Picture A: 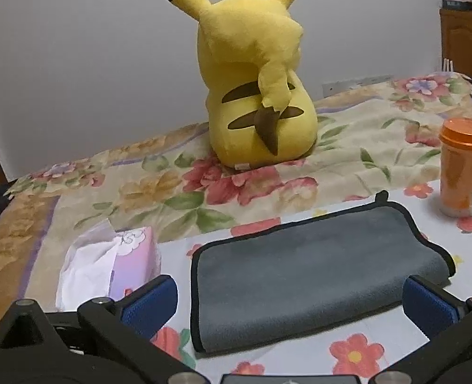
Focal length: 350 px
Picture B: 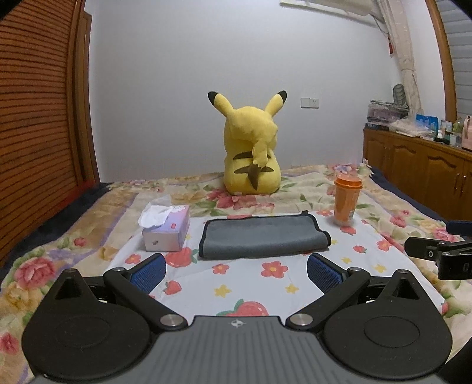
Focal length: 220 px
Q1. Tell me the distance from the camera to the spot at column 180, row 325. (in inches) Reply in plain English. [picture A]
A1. It's roughly 15.4in from the lens.

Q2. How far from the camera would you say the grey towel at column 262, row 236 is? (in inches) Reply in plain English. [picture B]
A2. Estimated at 21.0in.

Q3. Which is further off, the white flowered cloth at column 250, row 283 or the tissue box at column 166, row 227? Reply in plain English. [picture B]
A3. The tissue box is further away.

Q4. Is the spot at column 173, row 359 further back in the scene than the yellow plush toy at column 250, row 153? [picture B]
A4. No.

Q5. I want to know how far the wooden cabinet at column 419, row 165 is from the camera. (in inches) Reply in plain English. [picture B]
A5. Estimated at 46.6in.

